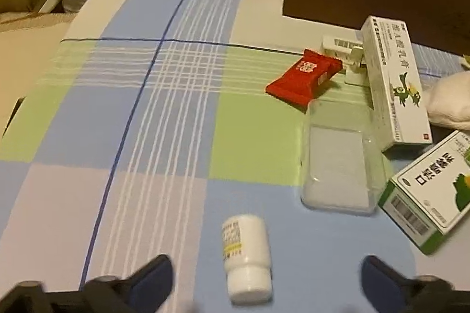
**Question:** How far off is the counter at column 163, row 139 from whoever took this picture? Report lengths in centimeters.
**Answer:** 27.3cm.

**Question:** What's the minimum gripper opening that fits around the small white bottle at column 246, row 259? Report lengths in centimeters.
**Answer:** 2.6cm.

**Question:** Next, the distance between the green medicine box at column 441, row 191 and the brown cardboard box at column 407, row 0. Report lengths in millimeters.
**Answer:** 254mm.

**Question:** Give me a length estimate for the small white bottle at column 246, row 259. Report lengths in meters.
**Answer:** 0.054m.

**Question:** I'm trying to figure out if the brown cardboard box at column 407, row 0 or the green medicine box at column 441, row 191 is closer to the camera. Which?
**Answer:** The green medicine box.

